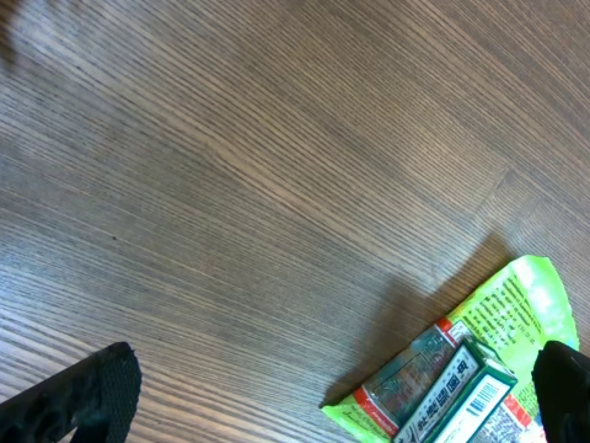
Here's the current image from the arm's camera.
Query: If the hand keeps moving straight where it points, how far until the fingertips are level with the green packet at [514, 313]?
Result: 146 mm
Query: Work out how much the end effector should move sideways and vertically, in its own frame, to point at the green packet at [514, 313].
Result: 119 mm to the right / 102 mm down
